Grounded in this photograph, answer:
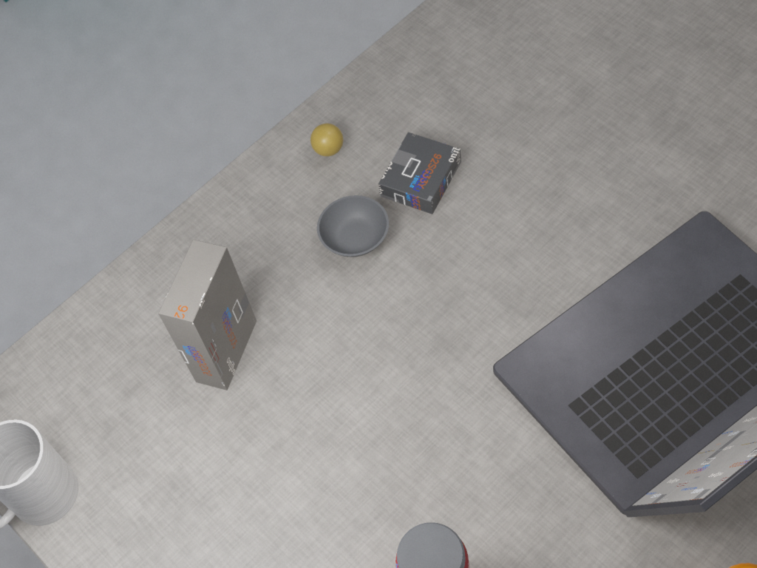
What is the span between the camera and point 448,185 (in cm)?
148.9

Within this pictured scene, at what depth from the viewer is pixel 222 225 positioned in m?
1.497

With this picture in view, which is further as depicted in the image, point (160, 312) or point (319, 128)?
point (319, 128)

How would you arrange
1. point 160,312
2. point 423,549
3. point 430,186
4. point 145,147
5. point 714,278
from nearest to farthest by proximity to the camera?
point 423,549, point 160,312, point 714,278, point 430,186, point 145,147

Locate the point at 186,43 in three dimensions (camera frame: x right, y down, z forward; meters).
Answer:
(-0.425, -0.533, 2.606)

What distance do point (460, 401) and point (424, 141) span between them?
35.4 centimetres

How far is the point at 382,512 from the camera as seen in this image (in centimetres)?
127.9

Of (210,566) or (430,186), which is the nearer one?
(210,566)

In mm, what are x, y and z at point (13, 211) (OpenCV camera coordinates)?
(-750, -150, 2418)

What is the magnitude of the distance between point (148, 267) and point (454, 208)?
1.280 feet

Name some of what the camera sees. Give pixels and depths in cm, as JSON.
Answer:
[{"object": "ball", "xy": [327, 140], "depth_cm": 150.1}, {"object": "laptop", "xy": [654, 374], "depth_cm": 131.4}]

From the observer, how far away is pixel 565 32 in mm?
1600

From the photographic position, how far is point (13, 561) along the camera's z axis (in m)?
2.028

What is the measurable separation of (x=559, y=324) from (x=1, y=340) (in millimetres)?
1300

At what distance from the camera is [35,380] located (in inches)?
55.54

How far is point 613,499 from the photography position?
4.094ft

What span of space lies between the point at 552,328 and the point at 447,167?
0.253m

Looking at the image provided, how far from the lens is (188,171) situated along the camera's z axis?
2.421 m
